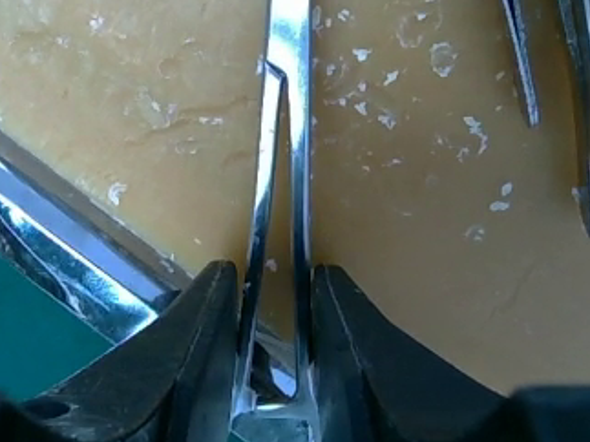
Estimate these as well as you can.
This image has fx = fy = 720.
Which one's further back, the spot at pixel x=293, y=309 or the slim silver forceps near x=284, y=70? That's the spot at pixel x=293, y=309.
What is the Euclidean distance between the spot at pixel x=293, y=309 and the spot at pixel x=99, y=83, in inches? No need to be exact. My estimate is 2 inches.
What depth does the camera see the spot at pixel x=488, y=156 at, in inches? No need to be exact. Maybe 5 inches.
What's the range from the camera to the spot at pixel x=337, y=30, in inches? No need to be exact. Roughly 5 inches.
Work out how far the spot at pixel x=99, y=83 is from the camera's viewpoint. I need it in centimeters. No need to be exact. 13 centimeters or so.
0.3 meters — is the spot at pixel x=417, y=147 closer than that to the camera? yes
